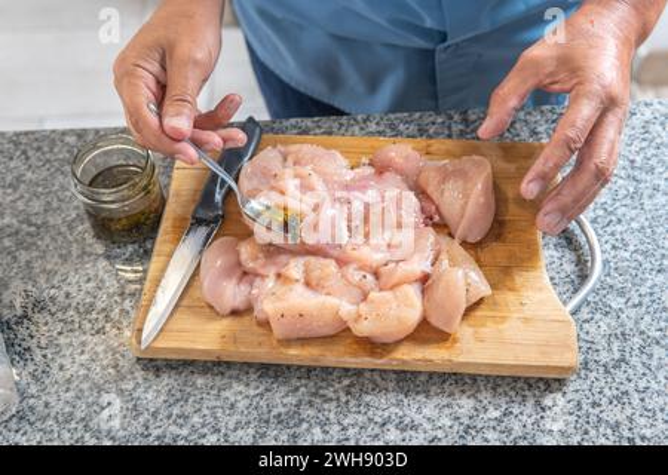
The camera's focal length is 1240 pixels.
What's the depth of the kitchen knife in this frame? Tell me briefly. Maybe 38.9 inches.
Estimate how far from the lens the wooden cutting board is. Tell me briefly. Approximately 36.6 inches.
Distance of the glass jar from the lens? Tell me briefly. It's 38.2 inches away.
